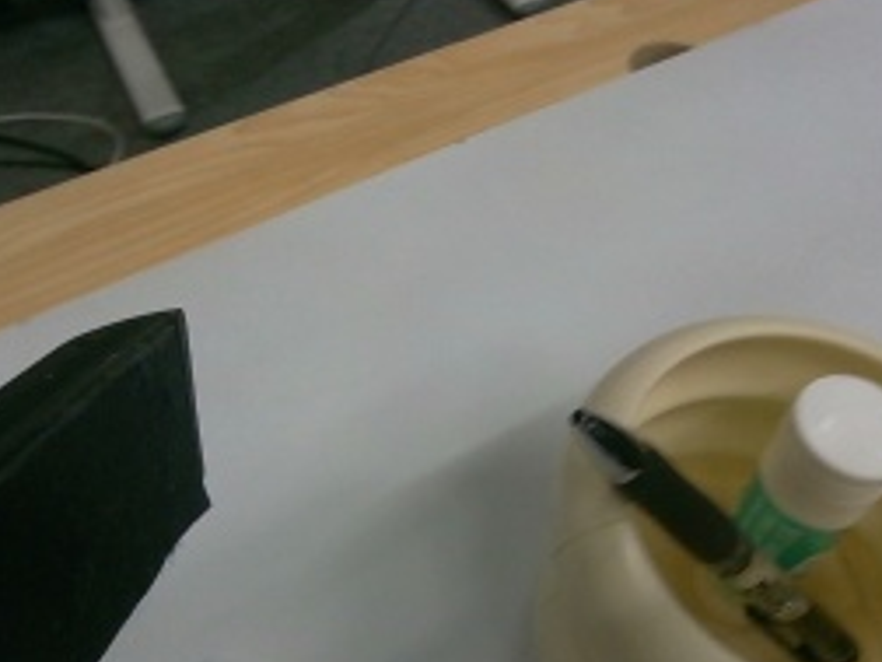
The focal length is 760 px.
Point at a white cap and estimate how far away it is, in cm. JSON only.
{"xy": [838, 457], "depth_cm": 15.4}
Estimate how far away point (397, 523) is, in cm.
24.7
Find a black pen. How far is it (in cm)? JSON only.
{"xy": [638, 471], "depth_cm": 13.8}
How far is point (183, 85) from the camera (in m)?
1.420
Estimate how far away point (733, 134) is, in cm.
37.2
